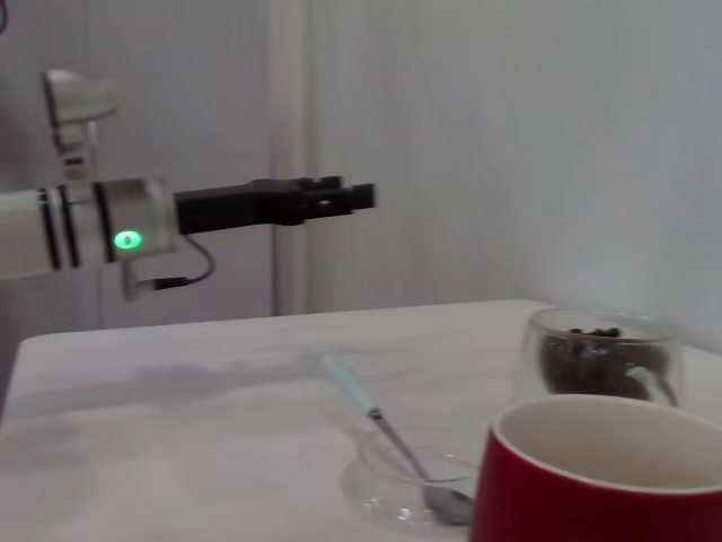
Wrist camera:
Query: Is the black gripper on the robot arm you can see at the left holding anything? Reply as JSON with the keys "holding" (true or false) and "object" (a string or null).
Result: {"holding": false, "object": null}
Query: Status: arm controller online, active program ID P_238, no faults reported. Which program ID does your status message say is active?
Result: The active program ID is P_238.
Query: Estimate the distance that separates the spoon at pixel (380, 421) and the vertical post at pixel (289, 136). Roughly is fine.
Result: They're about 1.5 meters apart.
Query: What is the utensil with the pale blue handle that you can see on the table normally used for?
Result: It is a spoon, normally used for scooping, stirring or eating.
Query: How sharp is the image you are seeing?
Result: The image is rather soft and blurry, with little fine detail.
